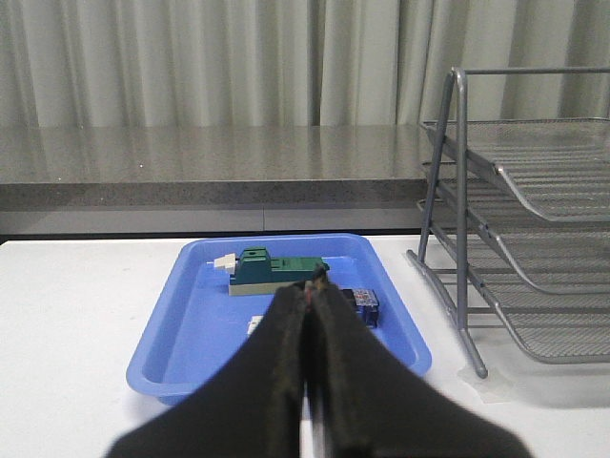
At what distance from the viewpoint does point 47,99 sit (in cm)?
125.7

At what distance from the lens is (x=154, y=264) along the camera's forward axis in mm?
659

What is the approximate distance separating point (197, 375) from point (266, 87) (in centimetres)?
99.3

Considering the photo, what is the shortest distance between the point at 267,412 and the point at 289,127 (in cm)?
124.6

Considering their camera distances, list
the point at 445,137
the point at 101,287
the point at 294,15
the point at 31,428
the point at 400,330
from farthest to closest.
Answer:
the point at 294,15, the point at 101,287, the point at 445,137, the point at 400,330, the point at 31,428

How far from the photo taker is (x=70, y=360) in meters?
0.458

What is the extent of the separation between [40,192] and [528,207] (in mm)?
686

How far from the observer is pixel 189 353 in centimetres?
45.8

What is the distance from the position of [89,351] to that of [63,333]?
52 mm

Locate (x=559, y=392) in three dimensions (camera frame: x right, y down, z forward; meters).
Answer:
(0.219, 0.159, 0.406)

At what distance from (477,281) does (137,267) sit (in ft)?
1.467

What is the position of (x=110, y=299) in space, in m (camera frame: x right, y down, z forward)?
(-0.237, 0.111, 0.571)

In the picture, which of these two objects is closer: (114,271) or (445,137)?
(445,137)

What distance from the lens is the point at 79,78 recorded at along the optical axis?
1.277 metres

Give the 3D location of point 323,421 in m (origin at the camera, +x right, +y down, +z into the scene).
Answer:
(0.003, 0.039, 0.085)

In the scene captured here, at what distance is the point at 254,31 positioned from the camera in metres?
1.226

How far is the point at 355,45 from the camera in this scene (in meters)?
1.268

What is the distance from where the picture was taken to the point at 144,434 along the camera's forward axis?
62 mm

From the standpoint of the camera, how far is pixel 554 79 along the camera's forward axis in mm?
1284

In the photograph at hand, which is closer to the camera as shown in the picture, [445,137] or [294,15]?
[445,137]

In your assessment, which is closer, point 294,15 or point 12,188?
point 12,188

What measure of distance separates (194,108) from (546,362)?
113.2 cm

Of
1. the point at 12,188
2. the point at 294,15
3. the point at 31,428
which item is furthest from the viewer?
the point at 294,15
